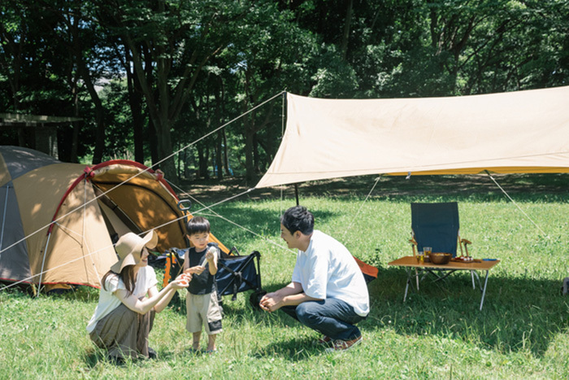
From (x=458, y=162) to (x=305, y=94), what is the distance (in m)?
14.5

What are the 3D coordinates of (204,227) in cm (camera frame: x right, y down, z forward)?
(-60, 28, 356)

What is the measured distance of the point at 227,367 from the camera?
312cm

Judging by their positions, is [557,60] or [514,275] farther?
[557,60]

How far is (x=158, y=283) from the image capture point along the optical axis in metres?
5.65

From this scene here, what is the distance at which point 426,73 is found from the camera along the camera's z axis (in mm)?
17312

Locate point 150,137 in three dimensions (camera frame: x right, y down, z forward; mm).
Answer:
(-5455, -2155, 19266)

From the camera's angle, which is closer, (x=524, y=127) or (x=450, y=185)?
(x=524, y=127)

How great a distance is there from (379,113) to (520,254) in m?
3.00

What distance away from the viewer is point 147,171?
6.04m

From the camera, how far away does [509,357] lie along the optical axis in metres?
3.30

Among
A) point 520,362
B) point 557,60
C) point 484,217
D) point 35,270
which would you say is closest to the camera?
point 520,362

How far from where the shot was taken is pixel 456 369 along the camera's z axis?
306 centimetres

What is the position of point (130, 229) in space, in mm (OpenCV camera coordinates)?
(-2258, 572, 6922)

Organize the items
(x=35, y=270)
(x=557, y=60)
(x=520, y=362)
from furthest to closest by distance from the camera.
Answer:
(x=557, y=60)
(x=35, y=270)
(x=520, y=362)

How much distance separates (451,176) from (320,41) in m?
8.60

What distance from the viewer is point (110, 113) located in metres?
23.1

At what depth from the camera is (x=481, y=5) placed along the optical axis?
49.1 feet

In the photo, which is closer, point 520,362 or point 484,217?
point 520,362

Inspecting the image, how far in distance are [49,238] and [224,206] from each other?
8.26 metres

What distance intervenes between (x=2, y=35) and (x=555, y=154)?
61.6ft

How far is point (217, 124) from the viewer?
80.7ft

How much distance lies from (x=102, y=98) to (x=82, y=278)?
22265 millimetres
